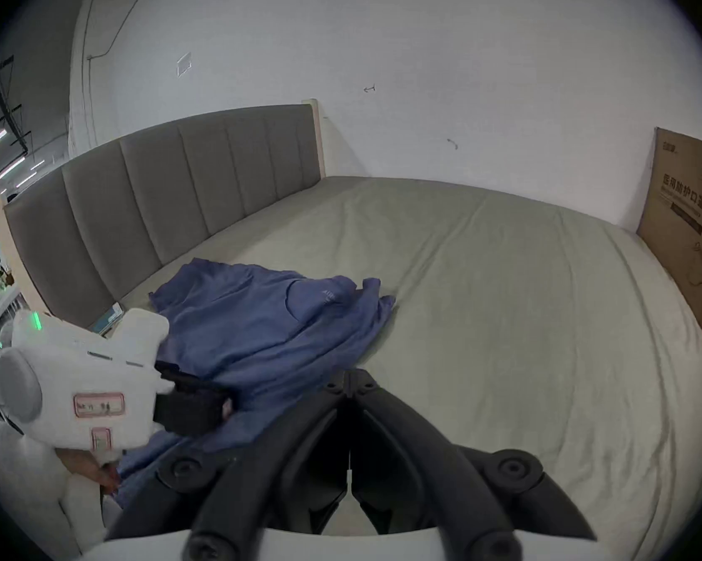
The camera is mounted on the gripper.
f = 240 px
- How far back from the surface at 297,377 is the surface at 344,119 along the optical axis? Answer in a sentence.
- The distance from the camera to the surface at 344,119 exceeds that to the surface at 297,377 by 642 mm.
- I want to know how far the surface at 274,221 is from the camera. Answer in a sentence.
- The picture puts the surface at 274,221 at a depth of 627 mm.
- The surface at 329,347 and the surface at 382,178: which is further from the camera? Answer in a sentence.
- Of the surface at 329,347 and the surface at 382,178, the one farther from the camera is the surface at 382,178.
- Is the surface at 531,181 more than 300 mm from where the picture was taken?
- Yes.
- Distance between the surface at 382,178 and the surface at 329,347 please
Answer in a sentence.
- The surface at 329,347 lies at a distance from the surface at 382,178 of about 862 mm.
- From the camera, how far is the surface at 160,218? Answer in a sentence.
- In this image, the depth of the surface at 160,218 is roughly 454 mm.
